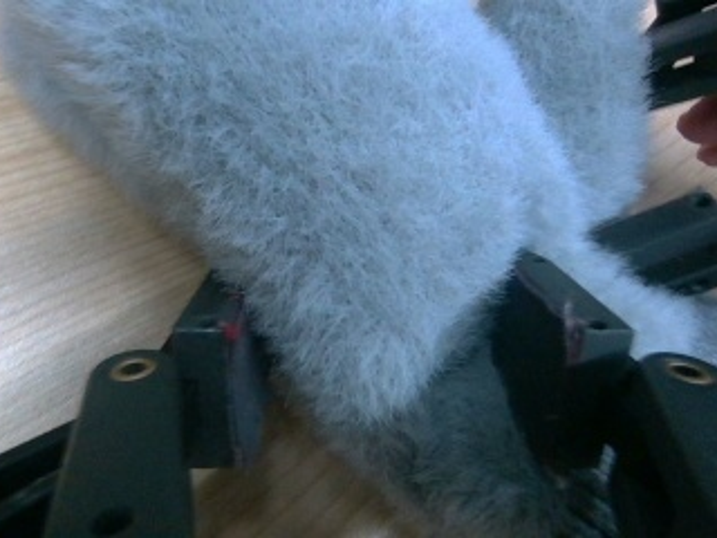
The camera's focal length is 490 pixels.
<question>Which is farther from the spot the photo was taken from, pixel column 39, row 317 or pixel column 697, row 377? Answer in a sentence.</question>
<answer>Between pixel column 39, row 317 and pixel column 697, row 377, the one lying at greater depth is pixel column 39, row 317.</answer>
<question>Depth of pixel column 272, row 108 from the viewer? Answer in a sentence.</question>
<answer>Pixel column 272, row 108 is at a depth of 79mm.</answer>
<question>Find the depth of pixel column 532, row 478. Answer in a sentence.</question>
<answer>The camera is separated from pixel column 532, row 478 by 80mm.</answer>
